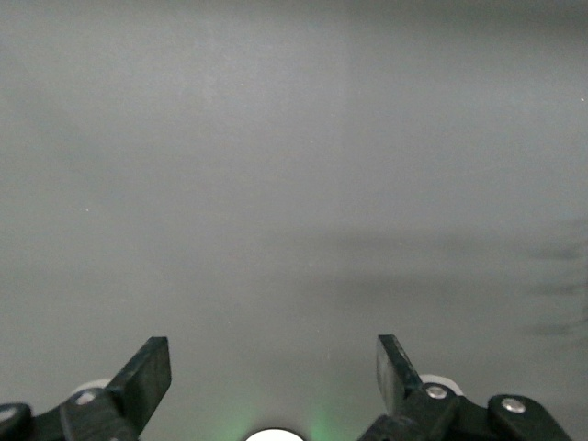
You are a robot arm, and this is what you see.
**Question:** Is the spot at [513, 333] more in the foreground than the spot at [458, 47]?
**Answer:** no

**Question:** Is the spot at [215, 271] further back in the scene than the spot at [351, 16]?
**Answer:** yes

**Question:** At what distance from the camera does the spot at [459, 17] appear in millimeters? No need to be exact.
**Answer:** 524

**Question:** Quick sanity check: the spot at [410, 171] more than 1000 millimetres out from the camera?
**Answer:** no

